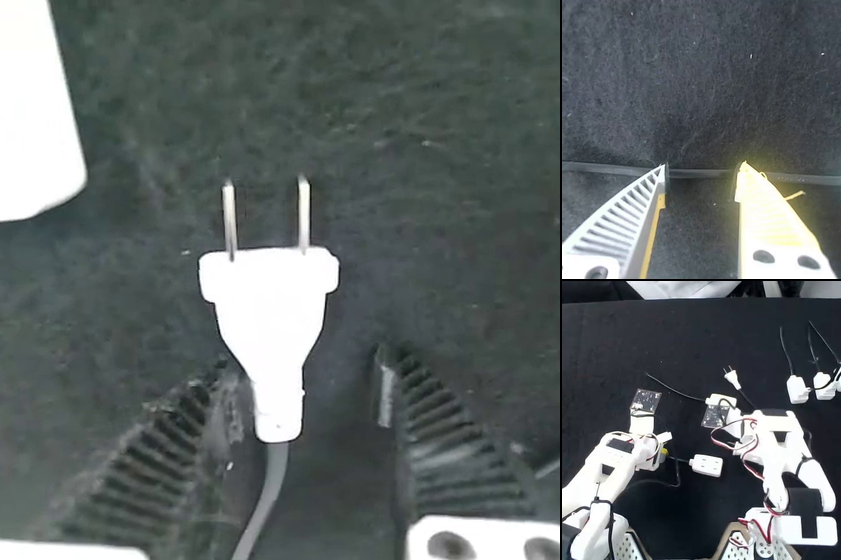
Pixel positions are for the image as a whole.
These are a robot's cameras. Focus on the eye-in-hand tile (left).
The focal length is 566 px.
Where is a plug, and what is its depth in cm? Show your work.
Location: (271, 302)
Opposite edges: (220, 327), (337, 281)
Apparent span = sqrt((337 - 220)^2 + (327 - 281)^2) = 126 px
Real span ≈ 2.3 cm
Depth = focal length * real span / apparent span = 566 * 2.3 / 126 = 10.3 cm
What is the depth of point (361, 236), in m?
0.106
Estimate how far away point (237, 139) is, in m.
0.097
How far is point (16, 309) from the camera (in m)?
0.109
